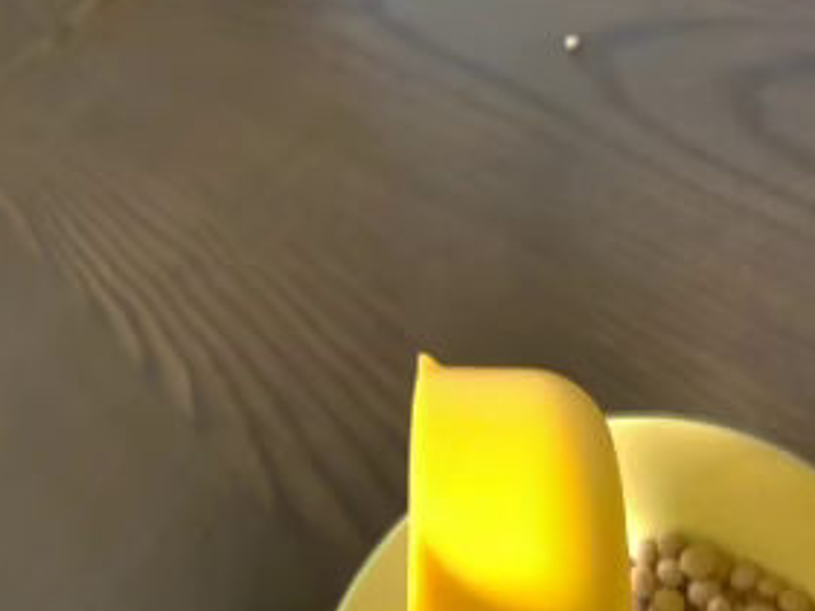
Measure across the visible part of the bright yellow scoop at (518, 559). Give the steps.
Actual size ~ 2.9 cm
Endpoints: (408, 556), (626, 562)
Apparent size = sqrt((626 - 408)**2 + (562 - 556)**2) = 218 px
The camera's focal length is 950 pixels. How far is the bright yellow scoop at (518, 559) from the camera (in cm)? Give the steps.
Depth = focal length * actual size / apparent size = 950 * 2.9 / 218 = 12.6 cm
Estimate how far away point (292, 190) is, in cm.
47.8
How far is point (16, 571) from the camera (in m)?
0.40
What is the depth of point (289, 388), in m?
0.39
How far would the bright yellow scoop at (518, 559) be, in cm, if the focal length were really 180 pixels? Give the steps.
Depth = focal length * actual size / apparent size = 180 * 2.9 / 218 = 2.4 cm
